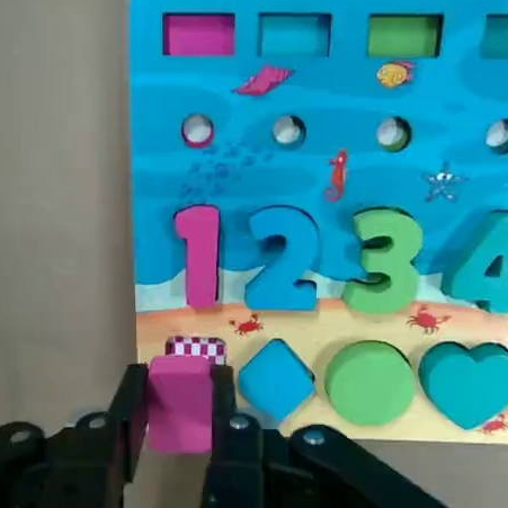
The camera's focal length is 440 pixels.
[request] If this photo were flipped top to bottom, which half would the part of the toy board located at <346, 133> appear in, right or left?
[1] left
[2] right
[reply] [2]
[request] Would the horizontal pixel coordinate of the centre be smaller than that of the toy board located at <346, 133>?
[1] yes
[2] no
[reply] [1]
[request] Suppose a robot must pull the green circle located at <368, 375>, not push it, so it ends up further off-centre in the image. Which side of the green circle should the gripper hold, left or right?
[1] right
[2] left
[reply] [1]
